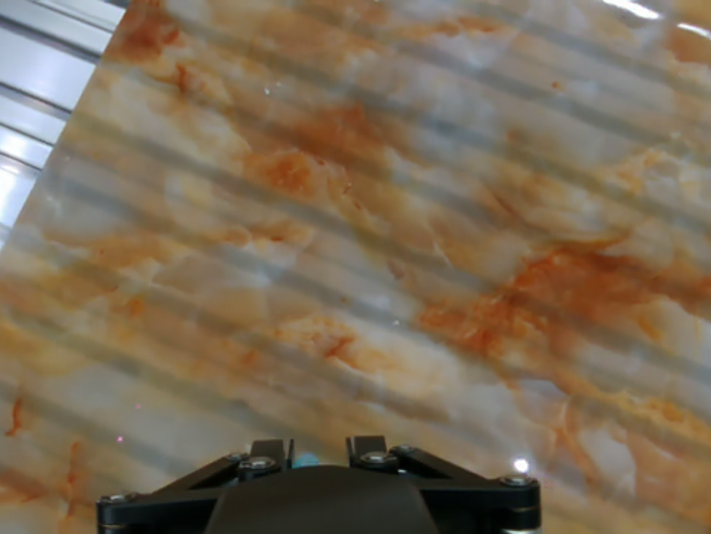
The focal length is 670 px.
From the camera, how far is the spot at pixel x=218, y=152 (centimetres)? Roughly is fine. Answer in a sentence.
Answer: Relative to the camera, the spot at pixel x=218, y=152 sits at a depth of 40 centimetres.
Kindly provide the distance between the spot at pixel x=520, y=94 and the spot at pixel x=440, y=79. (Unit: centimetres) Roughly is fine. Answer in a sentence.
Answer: The real-world distance between the spot at pixel x=520, y=94 and the spot at pixel x=440, y=79 is approximately 5 centimetres.
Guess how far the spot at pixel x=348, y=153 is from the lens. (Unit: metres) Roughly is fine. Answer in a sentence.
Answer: The spot at pixel x=348, y=153 has a depth from the camera of 0.40 metres.
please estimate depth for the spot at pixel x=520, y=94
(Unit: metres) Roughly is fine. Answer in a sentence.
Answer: Relative to the camera, the spot at pixel x=520, y=94 sits at a depth of 0.41 metres.
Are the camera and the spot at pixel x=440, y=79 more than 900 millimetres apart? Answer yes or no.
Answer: no
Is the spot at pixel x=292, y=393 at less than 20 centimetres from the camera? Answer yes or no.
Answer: no
